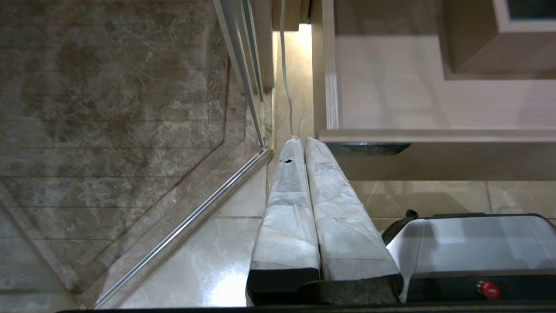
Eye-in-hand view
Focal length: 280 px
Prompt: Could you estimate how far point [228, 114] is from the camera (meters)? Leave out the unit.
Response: 0.703

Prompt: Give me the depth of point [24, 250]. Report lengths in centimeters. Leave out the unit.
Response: 60.5

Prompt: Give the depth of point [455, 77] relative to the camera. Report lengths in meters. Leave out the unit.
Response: 0.481

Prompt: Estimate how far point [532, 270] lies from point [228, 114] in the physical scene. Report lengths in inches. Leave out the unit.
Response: 25.1

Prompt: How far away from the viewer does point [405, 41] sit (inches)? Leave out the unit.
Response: 19.8

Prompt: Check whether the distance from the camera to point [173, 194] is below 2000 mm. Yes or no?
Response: yes

